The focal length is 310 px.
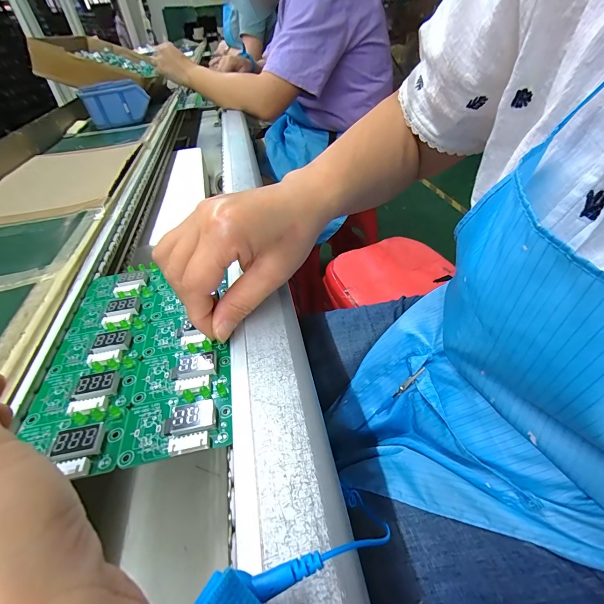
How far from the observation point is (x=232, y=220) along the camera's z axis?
0.589 ft

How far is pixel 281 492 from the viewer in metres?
0.140

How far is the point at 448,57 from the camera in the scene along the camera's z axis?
22.3 cm

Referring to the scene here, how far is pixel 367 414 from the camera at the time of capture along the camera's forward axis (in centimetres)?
37.9

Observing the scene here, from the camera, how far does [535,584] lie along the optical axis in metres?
0.238

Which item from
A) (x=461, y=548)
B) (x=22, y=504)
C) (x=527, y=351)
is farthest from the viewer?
(x=461, y=548)

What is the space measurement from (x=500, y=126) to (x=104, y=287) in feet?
1.132

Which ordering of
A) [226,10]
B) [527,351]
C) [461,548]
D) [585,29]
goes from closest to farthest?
[585,29]
[527,351]
[461,548]
[226,10]

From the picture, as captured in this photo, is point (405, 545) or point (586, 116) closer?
point (586, 116)

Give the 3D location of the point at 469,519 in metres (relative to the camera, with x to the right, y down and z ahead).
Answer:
(0.140, 0.182, 0.262)

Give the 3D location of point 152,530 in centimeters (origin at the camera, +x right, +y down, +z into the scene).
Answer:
(-11.1, 17.0, 23.3)

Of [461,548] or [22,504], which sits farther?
[461,548]

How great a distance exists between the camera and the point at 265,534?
0.129 meters

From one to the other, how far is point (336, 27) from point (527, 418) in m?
0.806

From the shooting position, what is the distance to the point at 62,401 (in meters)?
0.197

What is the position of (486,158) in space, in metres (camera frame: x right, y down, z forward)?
(0.147, -0.115, 0.250)

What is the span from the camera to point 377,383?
0.374 metres

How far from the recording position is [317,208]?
217 mm

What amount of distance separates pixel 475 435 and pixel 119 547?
294 mm

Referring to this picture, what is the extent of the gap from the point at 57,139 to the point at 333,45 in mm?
630

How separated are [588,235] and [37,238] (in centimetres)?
48.3

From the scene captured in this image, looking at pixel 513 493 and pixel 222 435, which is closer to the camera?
pixel 222 435

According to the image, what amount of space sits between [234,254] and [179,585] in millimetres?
219
